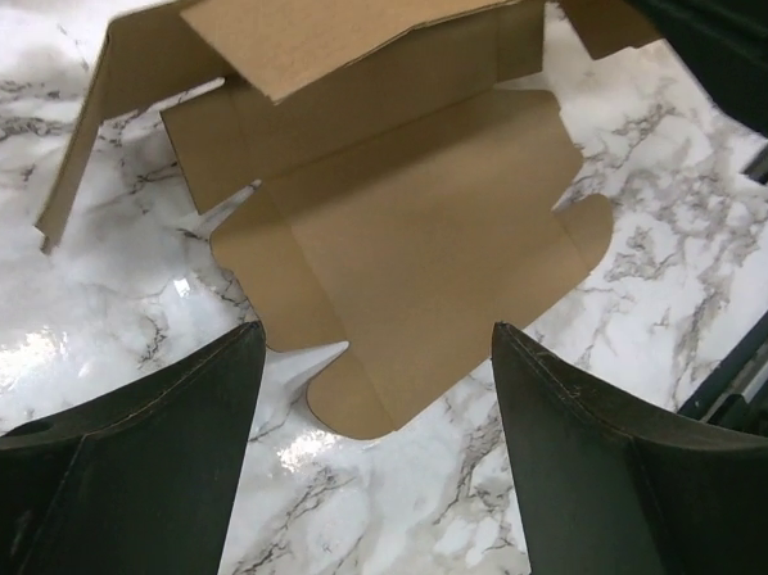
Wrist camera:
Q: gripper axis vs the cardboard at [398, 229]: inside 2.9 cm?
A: no
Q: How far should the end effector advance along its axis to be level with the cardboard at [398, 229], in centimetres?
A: 11.6 cm ahead.
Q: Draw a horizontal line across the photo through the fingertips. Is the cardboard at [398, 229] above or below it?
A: In the photo, the cardboard at [398, 229] is above the fingertips.
